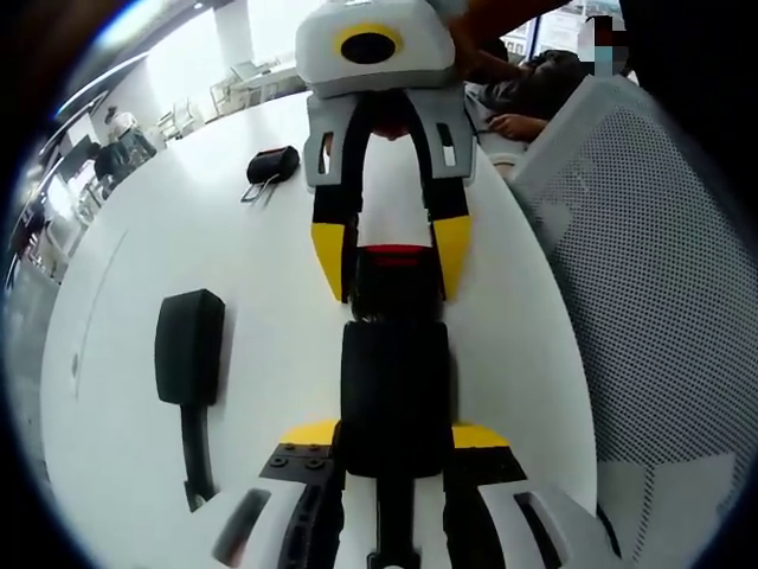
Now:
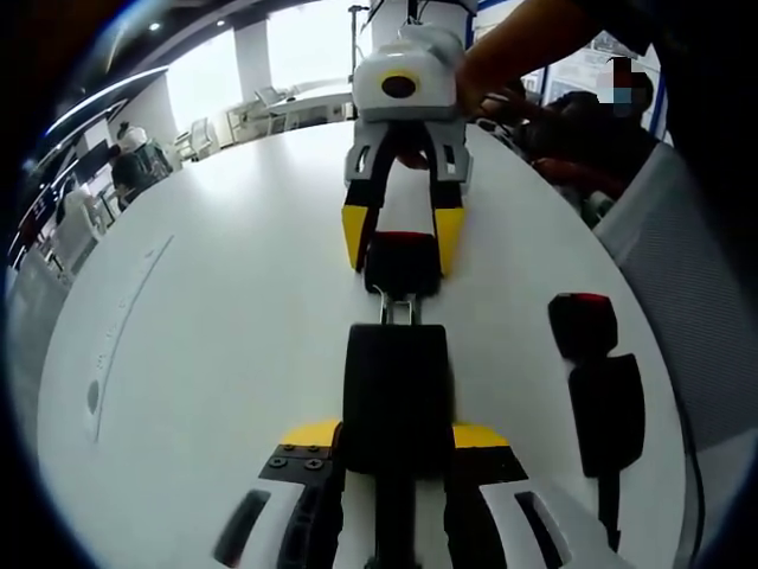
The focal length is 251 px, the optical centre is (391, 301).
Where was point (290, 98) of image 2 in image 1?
[266, 71]
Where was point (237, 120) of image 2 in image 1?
[221, 94]
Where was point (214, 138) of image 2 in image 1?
[198, 114]
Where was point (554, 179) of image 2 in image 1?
[516, 136]
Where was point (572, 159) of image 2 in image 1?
[543, 116]
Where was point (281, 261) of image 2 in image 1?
[179, 237]
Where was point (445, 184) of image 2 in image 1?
moved
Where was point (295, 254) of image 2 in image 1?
[188, 230]
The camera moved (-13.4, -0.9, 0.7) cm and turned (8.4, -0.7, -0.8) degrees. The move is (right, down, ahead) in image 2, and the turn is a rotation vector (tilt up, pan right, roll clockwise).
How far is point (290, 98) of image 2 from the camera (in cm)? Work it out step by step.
Match in image 1: (266, 71)
Lens distortion: too large to triangulate
Depth by eye ~ 137.6 cm
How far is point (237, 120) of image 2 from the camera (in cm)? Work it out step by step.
Match in image 1: (221, 94)
Lens distortion: too large to triangulate
Depth by eye ~ 283.3 cm
